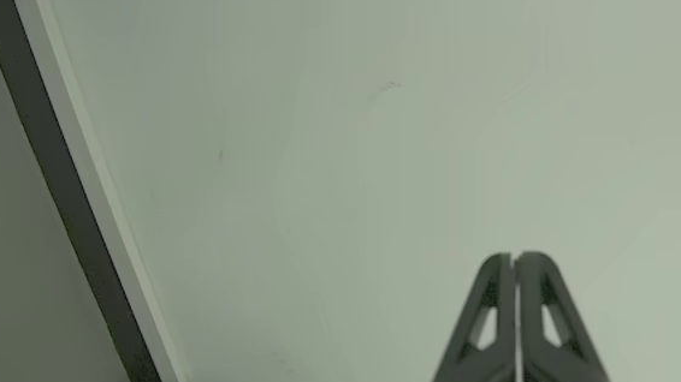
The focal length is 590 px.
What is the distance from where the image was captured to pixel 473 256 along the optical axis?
2.088 ft

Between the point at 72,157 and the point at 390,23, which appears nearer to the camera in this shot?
the point at 390,23

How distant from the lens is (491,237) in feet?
2.03

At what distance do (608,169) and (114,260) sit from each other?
561mm

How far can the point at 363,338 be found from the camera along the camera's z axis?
73.3 cm

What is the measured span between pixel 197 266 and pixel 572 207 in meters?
0.44

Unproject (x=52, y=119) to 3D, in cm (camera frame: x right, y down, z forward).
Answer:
(-28.2, -7.1, 69.1)

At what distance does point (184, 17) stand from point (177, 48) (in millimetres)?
32

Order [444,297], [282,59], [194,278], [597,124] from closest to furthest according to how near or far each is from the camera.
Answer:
[597,124] < [282,59] < [444,297] < [194,278]

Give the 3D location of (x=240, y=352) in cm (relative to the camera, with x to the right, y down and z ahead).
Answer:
(-12.2, 20.6, 79.5)

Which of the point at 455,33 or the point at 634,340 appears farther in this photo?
the point at 634,340

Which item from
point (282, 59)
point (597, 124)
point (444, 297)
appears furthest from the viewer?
point (444, 297)

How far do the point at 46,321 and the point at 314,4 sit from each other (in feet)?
1.50

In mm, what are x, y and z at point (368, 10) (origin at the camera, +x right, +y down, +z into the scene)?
(28, -164, 550)

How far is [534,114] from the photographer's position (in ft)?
1.80

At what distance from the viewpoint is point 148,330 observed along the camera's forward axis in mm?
796

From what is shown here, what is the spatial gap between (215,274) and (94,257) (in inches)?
5.49

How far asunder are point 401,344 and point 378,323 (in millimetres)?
41

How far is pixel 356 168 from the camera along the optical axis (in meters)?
0.63

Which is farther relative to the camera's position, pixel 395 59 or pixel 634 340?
pixel 634 340

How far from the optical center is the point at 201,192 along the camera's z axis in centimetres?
69.4

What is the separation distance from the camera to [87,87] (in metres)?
0.67

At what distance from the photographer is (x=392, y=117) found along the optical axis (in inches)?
23.22
